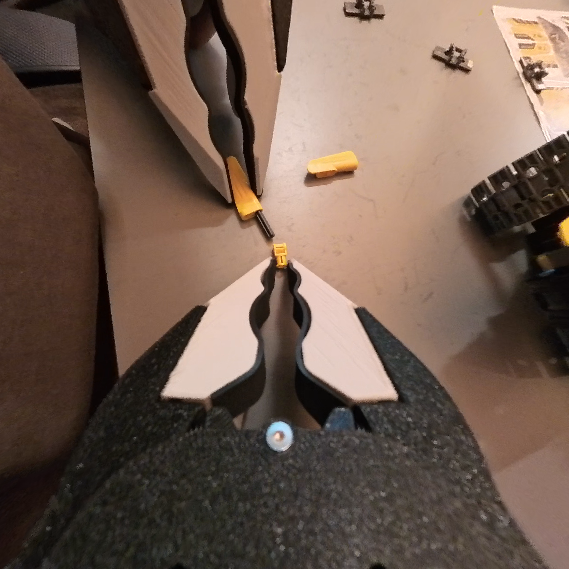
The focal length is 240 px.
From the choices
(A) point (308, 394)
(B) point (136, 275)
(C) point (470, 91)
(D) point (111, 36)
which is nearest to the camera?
(A) point (308, 394)

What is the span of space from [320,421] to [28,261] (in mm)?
137

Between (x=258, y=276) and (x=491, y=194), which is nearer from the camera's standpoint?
(x=258, y=276)

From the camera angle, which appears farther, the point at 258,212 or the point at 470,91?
the point at 470,91

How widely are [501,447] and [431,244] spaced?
5.32 inches

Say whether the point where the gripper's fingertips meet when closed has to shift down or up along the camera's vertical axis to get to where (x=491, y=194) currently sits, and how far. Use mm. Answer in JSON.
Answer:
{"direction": "up", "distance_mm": 47}

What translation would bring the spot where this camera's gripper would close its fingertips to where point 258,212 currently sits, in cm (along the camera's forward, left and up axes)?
(0.2, 1.7, 3.2)

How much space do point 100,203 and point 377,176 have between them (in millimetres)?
191

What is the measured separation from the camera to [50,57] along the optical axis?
0.781ft

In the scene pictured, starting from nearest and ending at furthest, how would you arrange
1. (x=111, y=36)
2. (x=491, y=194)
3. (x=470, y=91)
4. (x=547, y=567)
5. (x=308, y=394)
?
(x=547, y=567) < (x=308, y=394) < (x=111, y=36) < (x=491, y=194) < (x=470, y=91)

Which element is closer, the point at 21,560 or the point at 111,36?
the point at 21,560

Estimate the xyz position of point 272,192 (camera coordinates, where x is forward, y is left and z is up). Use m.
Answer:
(0.166, 0.009, 0.064)

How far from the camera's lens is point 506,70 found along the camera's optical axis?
226 mm

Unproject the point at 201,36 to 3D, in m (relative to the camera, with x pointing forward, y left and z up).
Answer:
(0.159, 0.056, 0.166)

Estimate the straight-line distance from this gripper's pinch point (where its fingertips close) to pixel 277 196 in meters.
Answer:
0.049

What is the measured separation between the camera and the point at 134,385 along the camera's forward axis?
0.066m

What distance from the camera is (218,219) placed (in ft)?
0.514

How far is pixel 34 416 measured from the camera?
0.300ft

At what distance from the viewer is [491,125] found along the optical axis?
207mm

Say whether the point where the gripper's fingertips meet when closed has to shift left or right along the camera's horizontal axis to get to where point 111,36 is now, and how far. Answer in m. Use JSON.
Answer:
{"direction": "left", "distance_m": 0.072}

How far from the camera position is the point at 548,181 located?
5.53 inches

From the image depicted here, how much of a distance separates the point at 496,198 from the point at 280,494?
0.208 metres

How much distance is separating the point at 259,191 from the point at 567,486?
266mm

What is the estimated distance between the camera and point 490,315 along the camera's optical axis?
0.547 feet

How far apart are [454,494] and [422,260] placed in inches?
6.03

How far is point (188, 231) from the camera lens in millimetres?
152

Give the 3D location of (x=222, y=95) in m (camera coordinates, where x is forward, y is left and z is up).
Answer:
(0.178, 0.046, 0.141)
